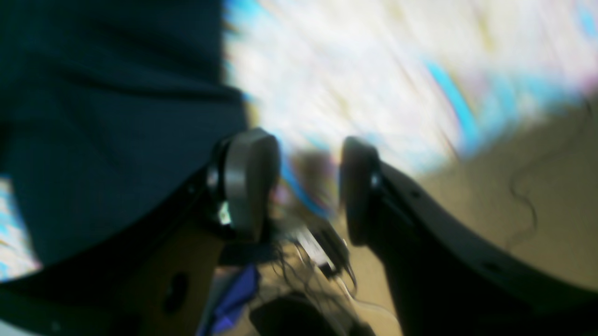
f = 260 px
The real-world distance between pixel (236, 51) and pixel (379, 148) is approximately 3.2 inches.
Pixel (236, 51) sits 4.8 inches from the camera.
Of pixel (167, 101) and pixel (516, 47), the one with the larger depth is pixel (167, 101).
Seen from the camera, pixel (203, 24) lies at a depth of 4.8 inches.
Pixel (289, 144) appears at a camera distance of 5.0 inches.
